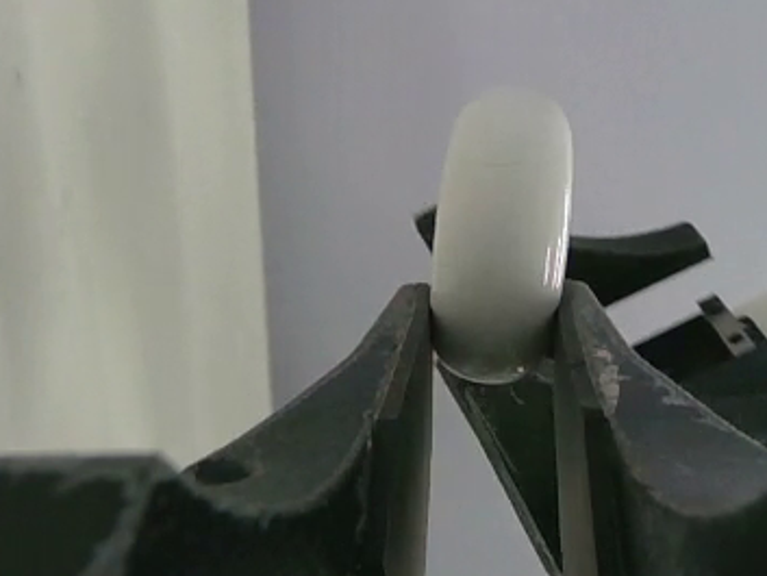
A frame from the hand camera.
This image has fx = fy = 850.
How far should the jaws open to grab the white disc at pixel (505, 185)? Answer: Around 21 millimeters across.
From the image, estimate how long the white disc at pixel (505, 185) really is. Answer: 46 millimeters end to end.
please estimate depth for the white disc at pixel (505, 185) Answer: That's 129 millimeters.
